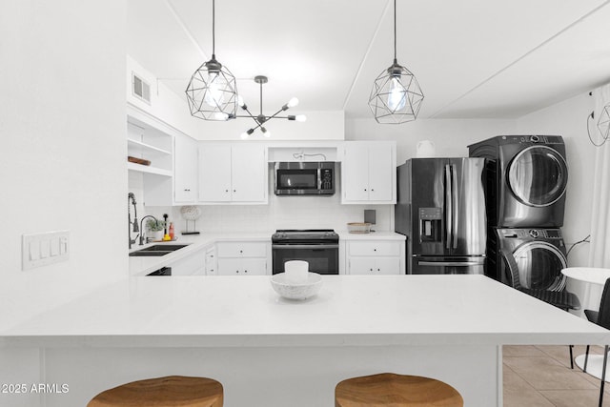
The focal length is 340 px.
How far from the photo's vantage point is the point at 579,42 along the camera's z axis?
97.1 inches

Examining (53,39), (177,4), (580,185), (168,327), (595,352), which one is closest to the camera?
(168,327)

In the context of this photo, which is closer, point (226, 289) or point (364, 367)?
point (364, 367)

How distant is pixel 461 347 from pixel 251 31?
220 cm

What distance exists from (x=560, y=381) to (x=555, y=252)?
4.93 feet

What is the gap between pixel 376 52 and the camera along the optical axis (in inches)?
105

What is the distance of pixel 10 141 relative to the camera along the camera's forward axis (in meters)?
1.04

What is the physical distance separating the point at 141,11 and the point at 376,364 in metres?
2.33

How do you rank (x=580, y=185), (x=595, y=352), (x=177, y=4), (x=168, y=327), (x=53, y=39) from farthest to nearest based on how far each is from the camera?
(x=580, y=185) → (x=595, y=352) → (x=177, y=4) → (x=53, y=39) → (x=168, y=327)

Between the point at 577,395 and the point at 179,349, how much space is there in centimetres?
277

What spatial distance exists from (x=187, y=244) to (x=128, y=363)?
2.24 meters

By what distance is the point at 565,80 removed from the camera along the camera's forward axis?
3.23m

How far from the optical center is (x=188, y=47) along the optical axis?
2535 millimetres

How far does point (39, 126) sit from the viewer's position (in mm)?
1158

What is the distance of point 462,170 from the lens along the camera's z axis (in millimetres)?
3766

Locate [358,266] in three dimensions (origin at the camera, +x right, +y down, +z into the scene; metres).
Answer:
(0.64, 0.74, 4.06)

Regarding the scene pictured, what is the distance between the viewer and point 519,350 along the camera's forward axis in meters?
3.15

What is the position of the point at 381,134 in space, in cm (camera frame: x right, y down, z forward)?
(105, -94, 470)

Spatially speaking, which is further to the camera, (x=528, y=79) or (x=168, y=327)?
(x=528, y=79)

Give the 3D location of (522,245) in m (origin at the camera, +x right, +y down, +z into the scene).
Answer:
(2.32, 0.45, 3.65)

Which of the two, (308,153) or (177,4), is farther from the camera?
(308,153)

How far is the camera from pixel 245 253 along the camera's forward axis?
13.4 feet

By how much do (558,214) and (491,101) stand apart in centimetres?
144
